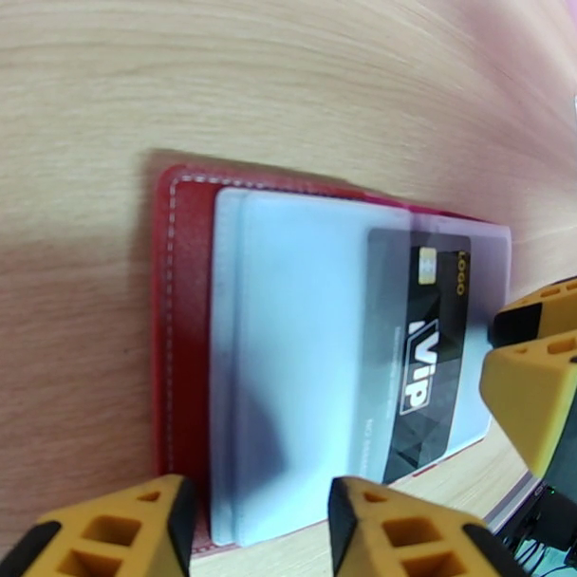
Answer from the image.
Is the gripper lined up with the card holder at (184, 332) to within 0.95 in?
no

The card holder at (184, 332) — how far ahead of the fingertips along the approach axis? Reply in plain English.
Depth-wise, along the approach, the card holder at (184, 332) lies in front of the fingers by 0.6 in.

